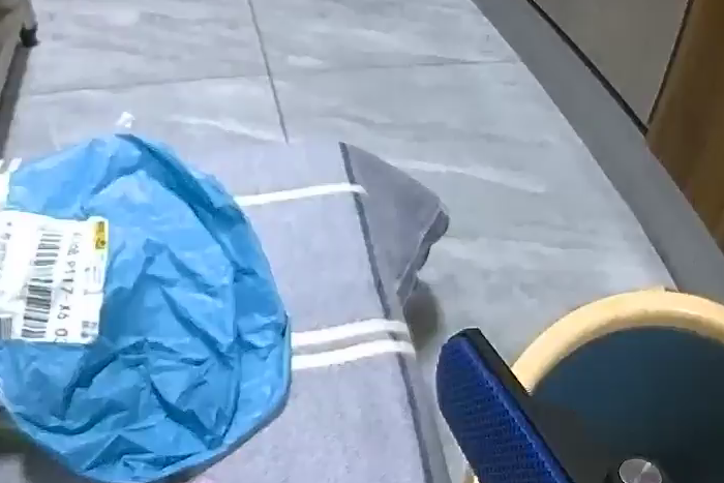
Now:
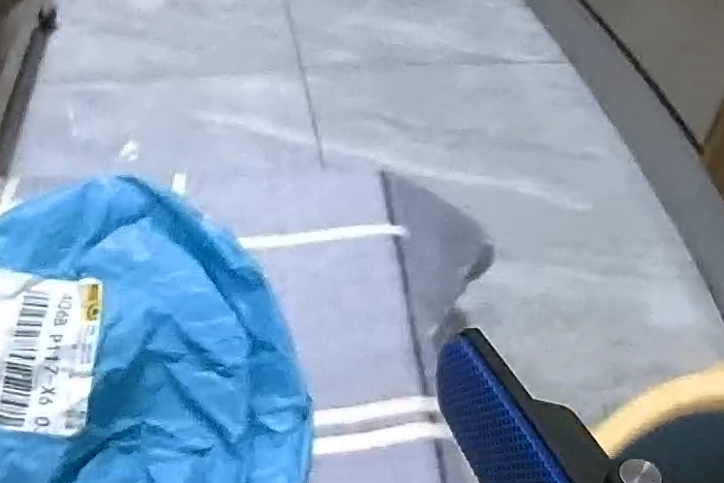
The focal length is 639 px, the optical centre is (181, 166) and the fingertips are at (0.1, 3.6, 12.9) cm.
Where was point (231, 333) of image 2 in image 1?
[217, 260]
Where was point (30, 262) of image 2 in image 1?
[46, 206]
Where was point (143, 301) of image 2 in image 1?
[142, 235]
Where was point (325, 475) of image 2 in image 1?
[304, 386]
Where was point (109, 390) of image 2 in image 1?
[116, 306]
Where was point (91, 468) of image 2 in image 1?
[103, 376]
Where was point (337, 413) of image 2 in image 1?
[312, 334]
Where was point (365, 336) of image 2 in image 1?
[333, 273]
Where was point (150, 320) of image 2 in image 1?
[149, 249]
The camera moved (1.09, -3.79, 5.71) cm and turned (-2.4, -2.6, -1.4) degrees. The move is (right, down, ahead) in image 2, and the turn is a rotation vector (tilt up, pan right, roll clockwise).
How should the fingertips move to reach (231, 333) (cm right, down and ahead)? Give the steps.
Same point in image 1: (217, 260)
Lens distortion: small
Without the rotation = (217, 260) rotated by (2.4, 2.6, 1.4) degrees = (244, 234)
Shift in y = 234 - 333 = -99 px
Pixels from centre = 234 - 166 = 68 px
Depth = (focal length * move down - pixels from centre * move ahead) / shift = (639 * (-3.79) - 68 * 5.71) / (-99) = (-2421.81 - 388.28) / (-99) = -2810.09 / (-99) = 28.4 cm
Right of the camera ≈ 2.3 cm
Down from the camera ≈ 7.6 cm
Offset = (right, down, depth) - fingertips = (2.3, 7.6, 28.4) - (0.1, 3.6, 12.9) = (2.2, 4.0, 15.5) cm
Between the fingers? no
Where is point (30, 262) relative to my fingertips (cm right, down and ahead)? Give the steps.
Same point in image 1: (46, 206)
Lens distortion: small
Without the rotation = (46, 206) rotated by (2.4, 2.6, 1.4) degrees = (76, 176)
Shift in y = 176 - 262 = -86 px
Pixels from centre = 176 - 166 = 10 px
Depth = (focal length * move down - pixels from centre * move ahead) / shift = (639 * (-3.79) - 10 * 5.71) / (-86) = (-2421.81 - 57.1) / (-86) = -2478.91 / (-86) = 28.8 cm
Right of the camera ≈ -7.0 cm
Down from the camera ≈ 4.4 cm
Offset = (right, down, depth) - fingertips = (-7.0, 4.4, 28.8) - (0.1, 3.6, 12.9) = (-7.1, 0.8, 15.9) cm
Between the fingers? no
